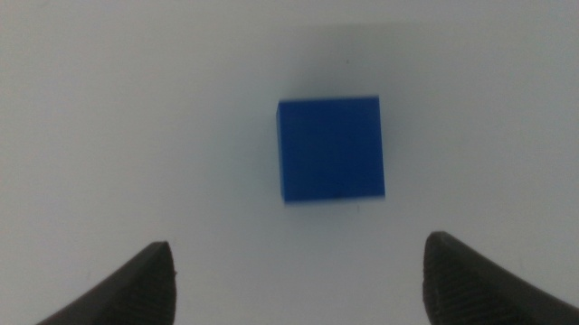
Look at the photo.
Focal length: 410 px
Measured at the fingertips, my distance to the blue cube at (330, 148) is 4 in.
